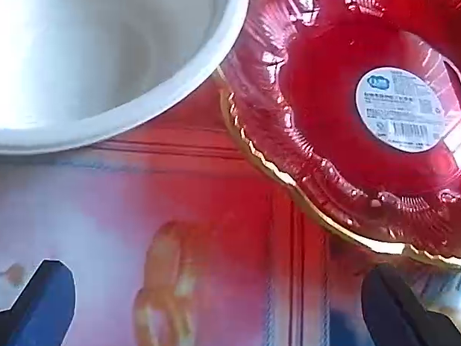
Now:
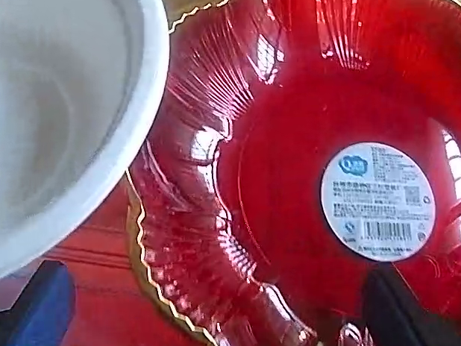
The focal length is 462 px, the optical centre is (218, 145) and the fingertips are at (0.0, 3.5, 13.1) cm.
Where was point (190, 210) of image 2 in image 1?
[265, 99]
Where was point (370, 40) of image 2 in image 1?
out of view
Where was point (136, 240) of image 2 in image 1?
[229, 112]
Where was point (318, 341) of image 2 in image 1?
[367, 198]
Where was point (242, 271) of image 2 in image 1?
[305, 148]
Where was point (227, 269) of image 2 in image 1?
[295, 145]
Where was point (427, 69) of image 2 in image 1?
[433, 18]
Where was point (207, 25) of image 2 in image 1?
out of view
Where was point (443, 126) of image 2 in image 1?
[448, 61]
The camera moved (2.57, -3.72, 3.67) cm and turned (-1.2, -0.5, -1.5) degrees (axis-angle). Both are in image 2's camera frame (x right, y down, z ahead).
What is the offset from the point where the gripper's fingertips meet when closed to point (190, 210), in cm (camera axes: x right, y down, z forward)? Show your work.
Same point in image 1: (265, 99)
Lens distortion: small
With the camera's turn undone = (265, 99) rotated by (1.2, 0.5, 1.5) degrees = (271, 90)
Parallax in y = 90 - 210 = -120 px
Pixels from centre = 90 - 145 = -55 px
Depth = (focal length * move down - pixels from centre * move ahead) / parallax = (462 * (-3.72) - (-55) * 3.67) / (-120) = (-1718.64 - (-201.85)) / (-120) = -1516.79 / (-120) = 12.6 cm
Right of the camera = (x - centre x) * depth / focal length = (190 - 218) * 12.6 / 462 = -0.8 cm
Down from the camera = (y - centre y) * depth / focal length = (210 - 145) * 12.6 / 462 = 1.8 cm
From the fingertips = (right, down, depth) - fingertips = (-0.8, 1.8, 12.6) - (0.0, 3.5, 13.1) = (-0.8, -1.7, -0.5) cm
Between the fingers? maybe
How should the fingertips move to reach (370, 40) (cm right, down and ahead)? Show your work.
Same point in image 1: out of view, so can't triangulate
Estimated depth: about 16.6 cm
Right of the camera: about 5.8 cm
Down from the camera: about -4.0 cm
From the fingertips = (right, down, depth) - fingertips = (5.8, -4.0, 16.6) - (0.0, 3.5, 13.1) = (5.8, -7.5, 3.5) cm
Between the fingers? no
